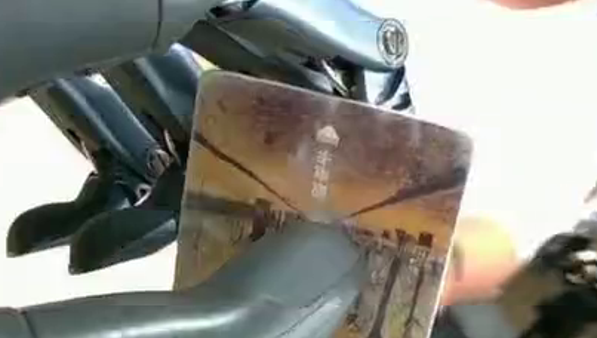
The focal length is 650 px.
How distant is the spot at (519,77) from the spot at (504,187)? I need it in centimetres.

13.8 cm.

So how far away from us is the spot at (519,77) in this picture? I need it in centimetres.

78.9 cm.

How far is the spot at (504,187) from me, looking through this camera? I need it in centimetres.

78.4 cm.

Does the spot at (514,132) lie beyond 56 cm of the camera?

Yes.

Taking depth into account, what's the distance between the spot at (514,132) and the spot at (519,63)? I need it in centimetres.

8.8 cm.

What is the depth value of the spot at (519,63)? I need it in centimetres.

79.1 cm.

